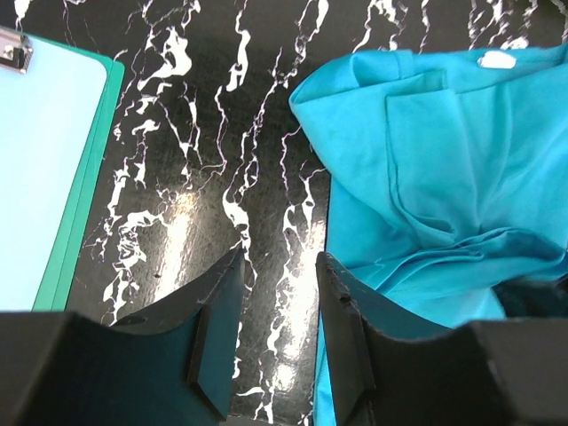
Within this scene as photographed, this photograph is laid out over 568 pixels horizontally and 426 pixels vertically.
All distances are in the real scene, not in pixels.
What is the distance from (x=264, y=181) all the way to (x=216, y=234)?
0.061 metres

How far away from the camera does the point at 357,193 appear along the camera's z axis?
0.964 ft

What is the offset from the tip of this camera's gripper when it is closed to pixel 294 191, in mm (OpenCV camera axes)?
(10, -41, 151)

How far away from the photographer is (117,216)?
289 mm

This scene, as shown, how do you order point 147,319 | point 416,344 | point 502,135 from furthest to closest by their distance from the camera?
point 502,135, point 147,319, point 416,344

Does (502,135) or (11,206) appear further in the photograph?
(502,135)

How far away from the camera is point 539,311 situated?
0.781ft

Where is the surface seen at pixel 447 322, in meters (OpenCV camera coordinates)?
(0.141, 0.093, 0.299)

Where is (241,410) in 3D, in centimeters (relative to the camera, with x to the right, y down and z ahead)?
(-3.9, 17.3, 30.5)

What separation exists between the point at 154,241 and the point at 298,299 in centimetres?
13.3

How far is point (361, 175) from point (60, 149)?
24.9 cm

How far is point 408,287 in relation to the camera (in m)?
0.288

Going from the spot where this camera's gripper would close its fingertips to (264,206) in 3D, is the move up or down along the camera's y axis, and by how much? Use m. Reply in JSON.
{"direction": "up", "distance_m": 0.028}

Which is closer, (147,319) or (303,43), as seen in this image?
(147,319)

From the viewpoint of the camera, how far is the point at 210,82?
0.290 m

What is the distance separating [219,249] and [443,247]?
0.188 meters

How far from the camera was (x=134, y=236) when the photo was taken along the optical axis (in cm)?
29.1

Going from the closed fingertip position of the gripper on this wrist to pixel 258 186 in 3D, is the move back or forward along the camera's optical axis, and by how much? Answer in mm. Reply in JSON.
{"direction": "forward", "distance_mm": 148}

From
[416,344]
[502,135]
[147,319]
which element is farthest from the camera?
[502,135]

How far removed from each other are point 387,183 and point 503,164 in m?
0.105

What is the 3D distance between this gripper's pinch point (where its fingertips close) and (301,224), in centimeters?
15.4

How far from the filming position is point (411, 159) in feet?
0.964

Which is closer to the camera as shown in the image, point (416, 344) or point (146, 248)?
point (416, 344)

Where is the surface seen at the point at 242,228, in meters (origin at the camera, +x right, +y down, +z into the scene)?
(-0.037, 0.011, 0.298)

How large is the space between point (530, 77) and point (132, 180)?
1.140 ft

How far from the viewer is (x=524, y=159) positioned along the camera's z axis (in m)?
0.298

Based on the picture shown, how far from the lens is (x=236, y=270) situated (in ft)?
0.400
